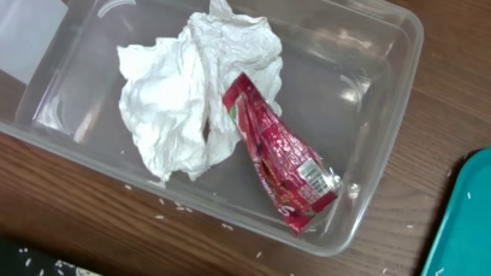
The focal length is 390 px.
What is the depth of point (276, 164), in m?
0.333
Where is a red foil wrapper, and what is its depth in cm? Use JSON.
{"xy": [301, 185], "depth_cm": 34.3}
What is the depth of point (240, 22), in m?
0.346
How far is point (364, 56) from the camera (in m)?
0.377
